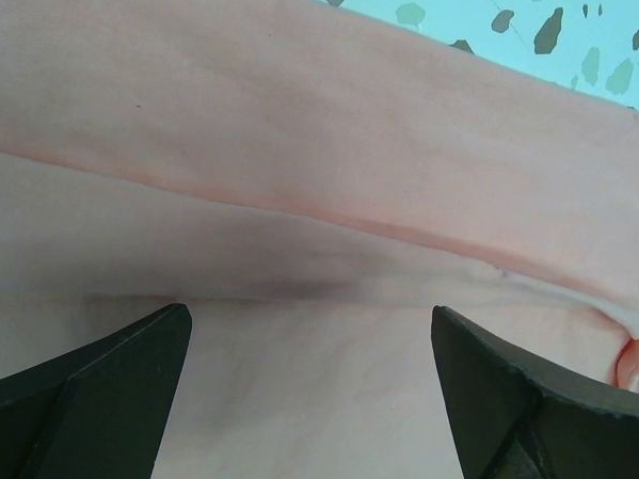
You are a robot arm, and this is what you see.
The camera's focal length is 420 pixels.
So how far away from us is the spot at (430, 13) in this picture in centimeters? Number only.
=> 17.1
Need the camera-distance difference: the spot at (550, 124) minus the spot at (254, 418). (Unit: centimeters) Number only.
=> 3.2
Camera-to-spot at (148, 29) range in centimeters? Number only.
=> 13.2
Please determine how far apart the spot at (260, 321) and the spot at (618, 392) are. (Unit: centimeters) Number only.
=> 12.8
The spot at (618, 392) is less than 10 centimetres from camera, true? Yes or no?
=> Yes.
